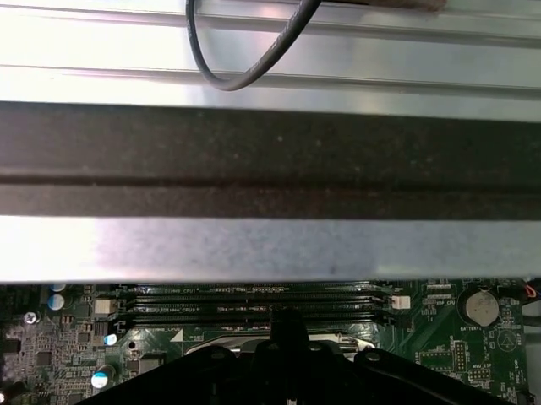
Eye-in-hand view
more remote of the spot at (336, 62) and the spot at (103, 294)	spot at (336, 62)
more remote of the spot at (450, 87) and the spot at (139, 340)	spot at (450, 87)
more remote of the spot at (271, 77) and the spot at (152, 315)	spot at (271, 77)
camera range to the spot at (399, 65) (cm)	23.8
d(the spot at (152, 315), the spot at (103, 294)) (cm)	2.8
